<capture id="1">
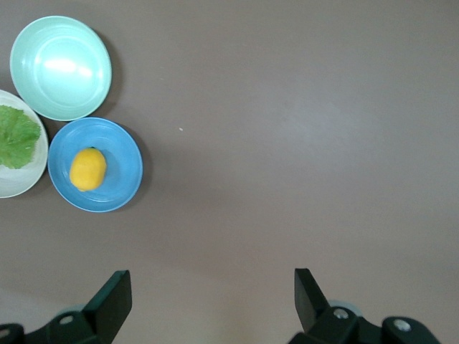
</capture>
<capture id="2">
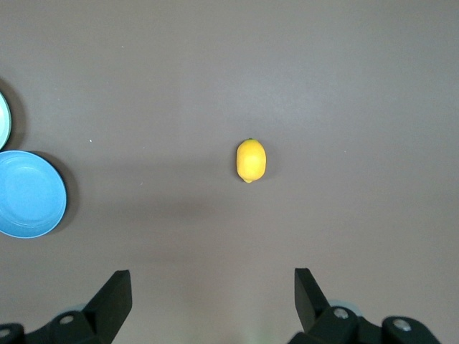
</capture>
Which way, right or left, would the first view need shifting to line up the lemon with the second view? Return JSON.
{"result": "right"}
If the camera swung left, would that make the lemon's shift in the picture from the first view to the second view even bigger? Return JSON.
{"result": "yes"}
